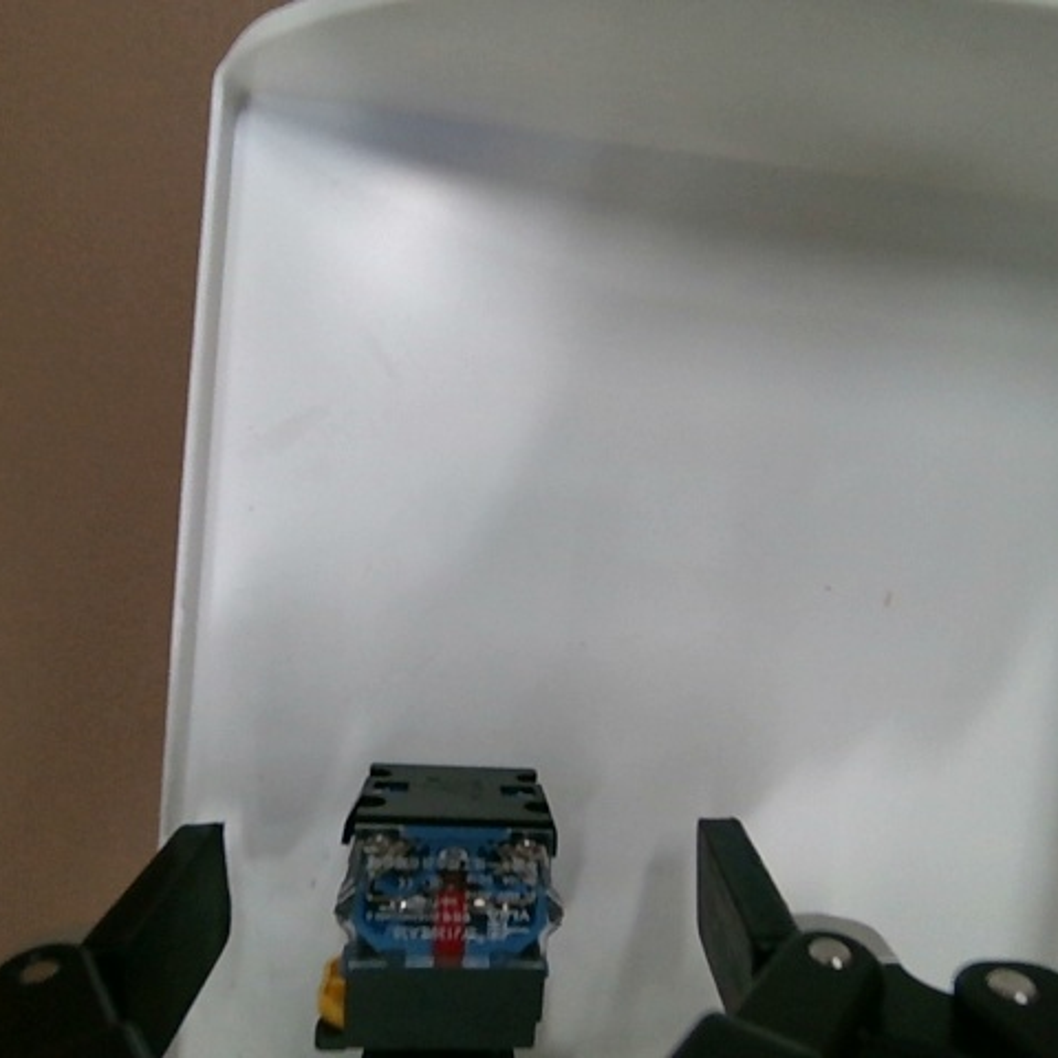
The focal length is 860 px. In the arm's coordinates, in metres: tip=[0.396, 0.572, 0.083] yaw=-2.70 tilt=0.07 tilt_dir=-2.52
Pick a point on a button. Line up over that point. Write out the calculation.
Button: pixel (450, 904)
Where the gripper would land: (462, 843)
Gap right in the image ≈ -0.002 m
Gap up in the image ≈ 0.003 m
Image right, in the arm's axes = (cos(yaw), sin(yaw)) = (cos(-2.70), sin(-2.70)) = (-0.904, -0.427)
Image up, in the arm's axes = (-sin(yaw), cos(yaw)) = (0.427, -0.904)
Move = gap right · image right + gap up · image up = -0.002 · (-0.904, -0.427) + 0.003 · (0.427, -0.904) = (0.003, -0.002) m
Target = tip + move = (0.396, 0.572) + (0.003, -0.002) = (0.399, 0.570) m
Distance to move = √(0.003² + (-0.002)²) = 0.004 m
Lined up before the move (within 0.02 m)? 0.004 < 0.02, so yes
